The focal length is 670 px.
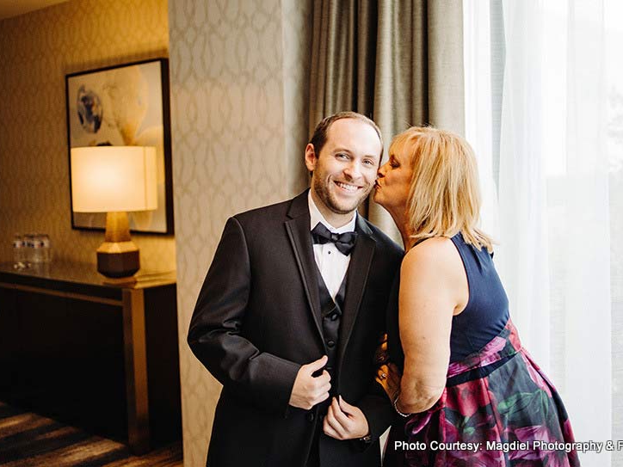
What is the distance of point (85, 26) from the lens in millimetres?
4724

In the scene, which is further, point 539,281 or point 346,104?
point 346,104

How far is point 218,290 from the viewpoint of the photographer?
1.81 meters

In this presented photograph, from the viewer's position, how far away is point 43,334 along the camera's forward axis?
4259mm

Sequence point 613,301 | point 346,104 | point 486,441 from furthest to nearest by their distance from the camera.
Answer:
point 346,104, point 613,301, point 486,441

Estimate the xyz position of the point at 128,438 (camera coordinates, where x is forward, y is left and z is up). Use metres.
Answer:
(3.74, 1.02, -1.14)

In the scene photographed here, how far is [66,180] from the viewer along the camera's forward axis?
495cm

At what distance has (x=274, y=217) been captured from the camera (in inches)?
74.5

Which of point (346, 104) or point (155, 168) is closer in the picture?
point (346, 104)

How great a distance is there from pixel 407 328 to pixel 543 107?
1.15 metres

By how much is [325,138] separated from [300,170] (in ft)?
3.39

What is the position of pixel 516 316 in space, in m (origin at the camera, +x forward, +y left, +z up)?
(2.43, -0.74, -0.30)

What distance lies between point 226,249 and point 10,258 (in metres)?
4.29

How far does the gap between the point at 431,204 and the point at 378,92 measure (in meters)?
1.06

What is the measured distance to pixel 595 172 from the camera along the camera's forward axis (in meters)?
2.23

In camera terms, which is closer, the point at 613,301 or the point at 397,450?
the point at 397,450

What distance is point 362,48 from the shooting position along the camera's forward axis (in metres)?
2.71

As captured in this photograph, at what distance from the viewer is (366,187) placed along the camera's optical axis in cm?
186

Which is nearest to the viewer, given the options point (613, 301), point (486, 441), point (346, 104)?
point (486, 441)

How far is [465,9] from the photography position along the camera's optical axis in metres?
2.54

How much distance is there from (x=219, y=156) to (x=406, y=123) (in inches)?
35.9

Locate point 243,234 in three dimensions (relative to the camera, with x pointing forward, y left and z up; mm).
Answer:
(1842, 186, -2)

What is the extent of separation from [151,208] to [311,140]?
231cm
